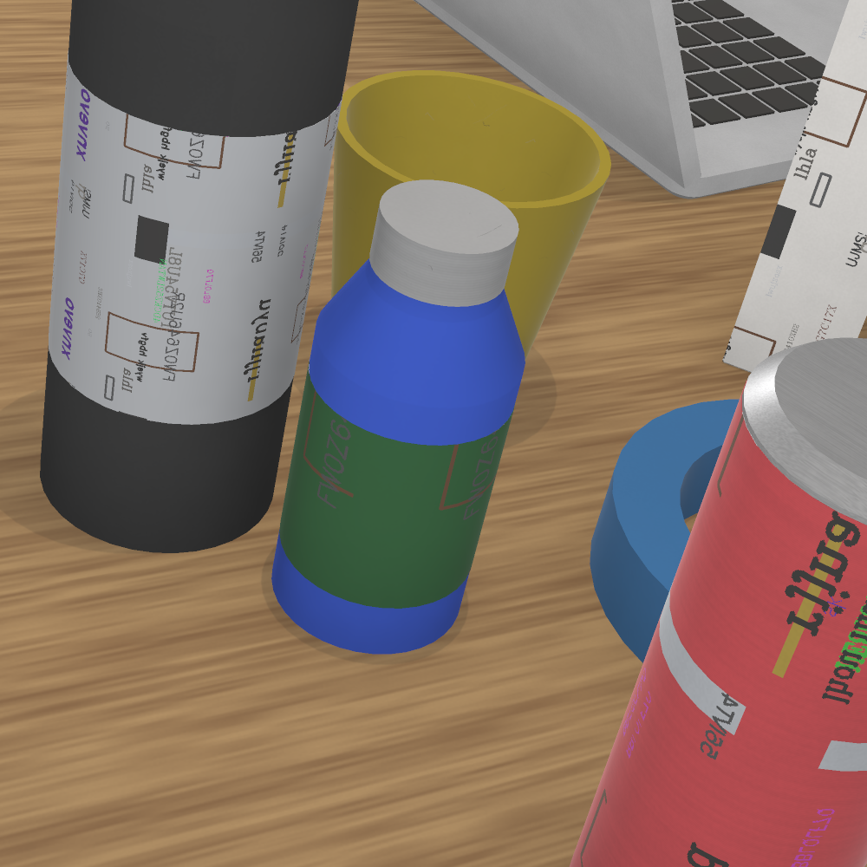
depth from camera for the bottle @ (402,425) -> 14.5 inches.
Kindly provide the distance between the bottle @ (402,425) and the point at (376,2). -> 15.4 inches.
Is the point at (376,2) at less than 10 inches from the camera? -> No.
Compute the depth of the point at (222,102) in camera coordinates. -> 13.8 inches.
